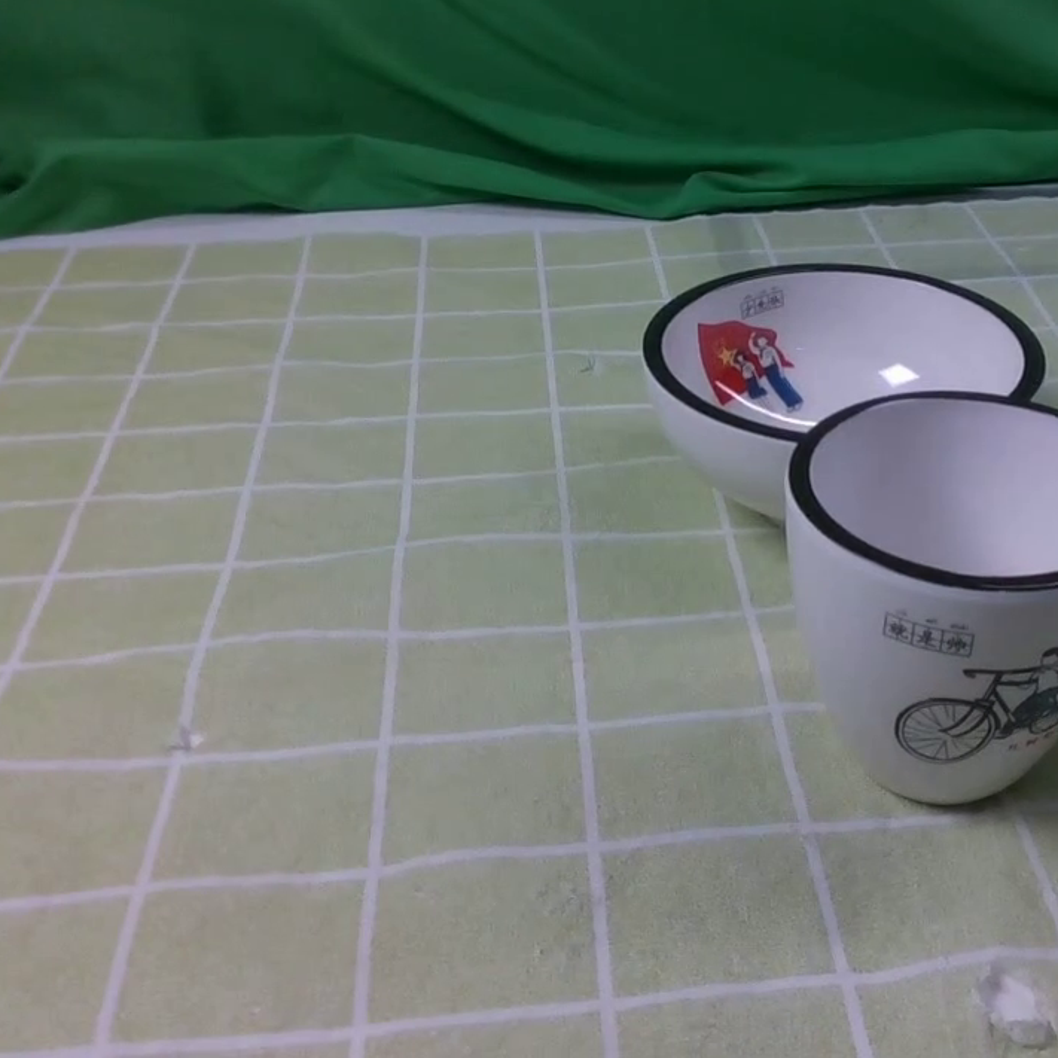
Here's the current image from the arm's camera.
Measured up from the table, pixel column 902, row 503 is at 5.3 cm.
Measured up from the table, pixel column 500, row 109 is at 3.9 cm.
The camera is 22.8 cm above the table.
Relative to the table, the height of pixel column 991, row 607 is 7.1 cm.
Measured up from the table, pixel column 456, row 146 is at 2.2 cm.
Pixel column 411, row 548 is 0.0 cm above the table.
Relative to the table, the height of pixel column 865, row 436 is 7.0 cm.
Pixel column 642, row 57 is 5.9 cm above the table.
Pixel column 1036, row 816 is 0.0 cm above the table.
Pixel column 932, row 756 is 2.3 cm above the table.
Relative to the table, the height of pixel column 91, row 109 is 4.1 cm.
